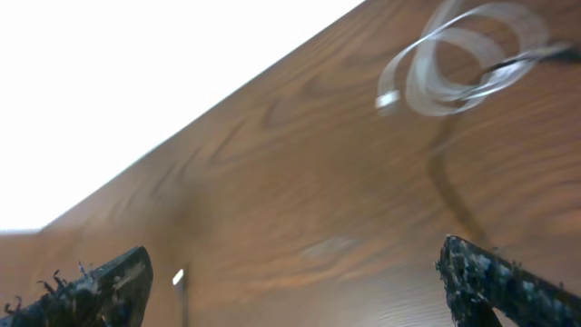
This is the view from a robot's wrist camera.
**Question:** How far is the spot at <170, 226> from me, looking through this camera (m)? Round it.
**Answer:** 0.61 m.

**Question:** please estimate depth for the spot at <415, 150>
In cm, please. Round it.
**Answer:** 35 cm.

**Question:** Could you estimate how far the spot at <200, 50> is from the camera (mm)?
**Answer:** 433 mm.

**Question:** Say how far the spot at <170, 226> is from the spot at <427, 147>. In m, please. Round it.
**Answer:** 0.50 m.

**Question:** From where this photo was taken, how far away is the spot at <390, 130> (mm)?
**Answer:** 373 mm.

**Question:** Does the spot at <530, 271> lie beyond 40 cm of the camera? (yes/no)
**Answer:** No.

